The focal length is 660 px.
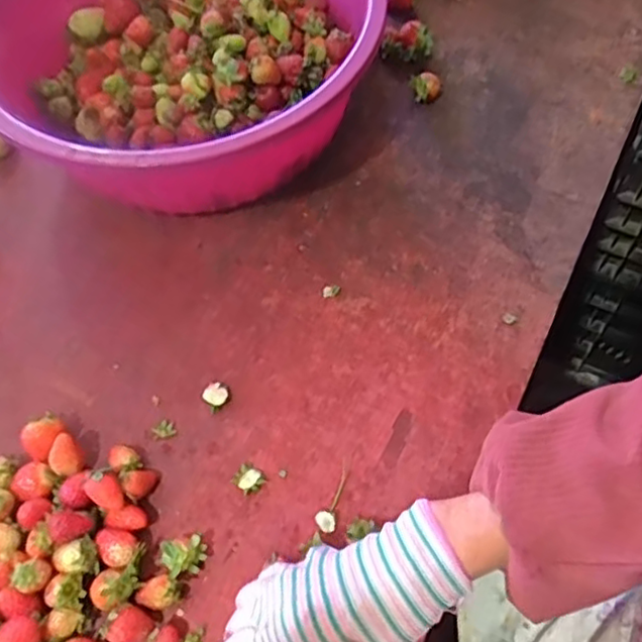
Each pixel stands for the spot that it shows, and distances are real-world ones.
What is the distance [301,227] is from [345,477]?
0.219m

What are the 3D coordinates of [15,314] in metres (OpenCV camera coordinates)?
(-0.246, -0.005, 0.550)

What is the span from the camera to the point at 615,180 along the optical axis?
0.616 metres

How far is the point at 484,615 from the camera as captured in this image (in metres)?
0.490

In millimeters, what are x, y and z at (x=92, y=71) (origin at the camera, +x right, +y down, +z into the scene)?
(-209, -229, 620)

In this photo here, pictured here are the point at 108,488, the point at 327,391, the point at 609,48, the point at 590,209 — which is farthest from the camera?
the point at 609,48

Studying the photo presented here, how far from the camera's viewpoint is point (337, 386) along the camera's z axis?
0.500m

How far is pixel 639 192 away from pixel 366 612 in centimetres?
48.0

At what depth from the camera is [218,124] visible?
1.869ft

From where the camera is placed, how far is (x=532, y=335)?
0.508m

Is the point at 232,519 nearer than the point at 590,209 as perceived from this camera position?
Yes

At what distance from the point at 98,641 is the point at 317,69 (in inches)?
18.67

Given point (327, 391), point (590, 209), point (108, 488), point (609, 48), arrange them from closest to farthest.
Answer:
1. point (108, 488)
2. point (327, 391)
3. point (590, 209)
4. point (609, 48)

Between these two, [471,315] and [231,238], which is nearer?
[471,315]

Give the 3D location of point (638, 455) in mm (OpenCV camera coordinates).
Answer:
(162, 68, 328)

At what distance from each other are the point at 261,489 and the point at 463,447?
5.77 inches

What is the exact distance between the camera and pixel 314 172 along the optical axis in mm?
591

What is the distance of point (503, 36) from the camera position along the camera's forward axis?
0.658m

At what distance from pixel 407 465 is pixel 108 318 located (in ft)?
0.868

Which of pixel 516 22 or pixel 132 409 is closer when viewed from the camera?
pixel 132 409

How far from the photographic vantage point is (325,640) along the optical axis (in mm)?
319

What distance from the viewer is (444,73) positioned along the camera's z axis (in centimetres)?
64.5

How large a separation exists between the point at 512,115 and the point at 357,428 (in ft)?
1.115
